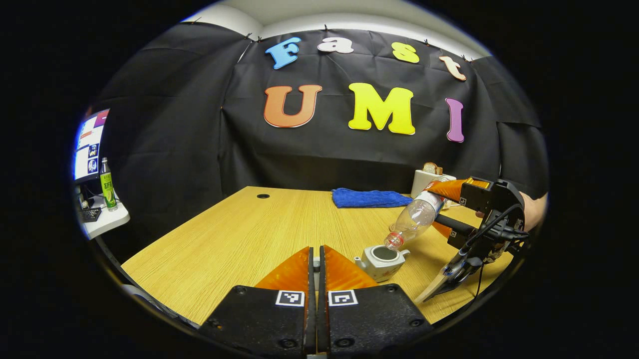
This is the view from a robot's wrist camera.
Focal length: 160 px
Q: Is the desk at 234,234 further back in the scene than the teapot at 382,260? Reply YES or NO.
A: YES
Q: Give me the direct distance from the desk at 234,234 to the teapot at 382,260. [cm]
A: 31.6
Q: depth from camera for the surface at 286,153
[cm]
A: 74.3
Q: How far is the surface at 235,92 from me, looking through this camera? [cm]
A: 68.7
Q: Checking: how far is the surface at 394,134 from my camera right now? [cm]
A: 67.6
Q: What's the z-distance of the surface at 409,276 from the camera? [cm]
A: 20.4
